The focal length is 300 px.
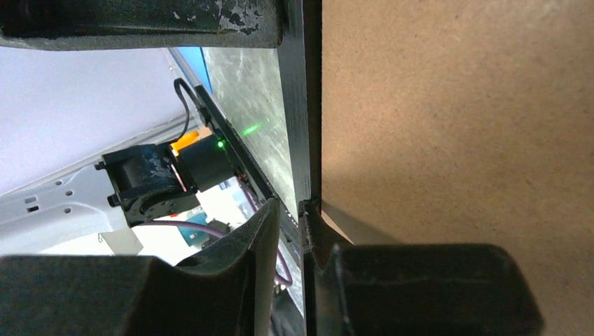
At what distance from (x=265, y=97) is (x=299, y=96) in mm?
98

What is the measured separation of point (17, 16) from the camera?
0.279ft

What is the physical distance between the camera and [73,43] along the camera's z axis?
0.280 feet

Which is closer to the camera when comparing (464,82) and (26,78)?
(464,82)

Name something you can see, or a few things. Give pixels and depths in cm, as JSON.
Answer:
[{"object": "board", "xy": [455, 126], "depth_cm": 6.9}, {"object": "rail", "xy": [300, 105], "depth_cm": 12.2}]

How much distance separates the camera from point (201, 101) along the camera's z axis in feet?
1.351

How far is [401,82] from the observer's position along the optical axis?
77mm

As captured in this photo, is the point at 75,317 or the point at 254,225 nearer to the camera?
the point at 75,317

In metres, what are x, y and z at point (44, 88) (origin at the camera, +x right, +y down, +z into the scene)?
(-0.420, -0.127, 0.489)

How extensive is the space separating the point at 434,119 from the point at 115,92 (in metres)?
0.641

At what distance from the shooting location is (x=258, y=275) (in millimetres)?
79

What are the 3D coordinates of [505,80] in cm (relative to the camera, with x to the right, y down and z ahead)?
(3.7, -1.6, 5.5)

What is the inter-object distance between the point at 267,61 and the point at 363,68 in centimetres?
9.9

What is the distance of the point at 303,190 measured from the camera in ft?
0.557

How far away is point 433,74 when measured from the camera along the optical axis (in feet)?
0.220

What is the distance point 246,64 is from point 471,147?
0.571 ft

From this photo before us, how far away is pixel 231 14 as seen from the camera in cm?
8.5

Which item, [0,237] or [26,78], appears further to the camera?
[26,78]
